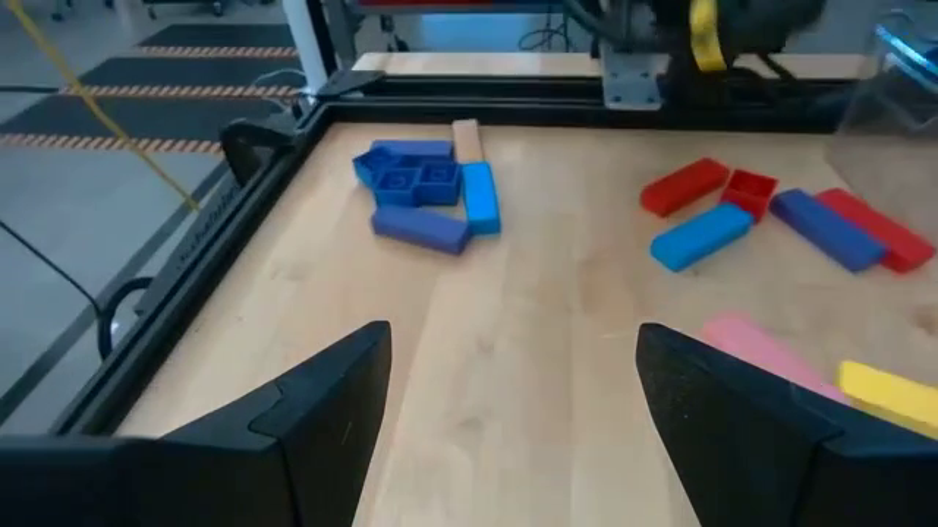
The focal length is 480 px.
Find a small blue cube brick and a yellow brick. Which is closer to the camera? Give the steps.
Small blue cube brick: pixel (441, 174), depth ≈ 39.1 cm
Yellow brick: pixel (897, 400), depth ≈ 23.6 cm
Depths: 23.6 < 39.1
Closer: yellow brick
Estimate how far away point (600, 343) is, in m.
0.29
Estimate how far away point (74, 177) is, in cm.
200.1
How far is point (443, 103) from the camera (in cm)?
48.2
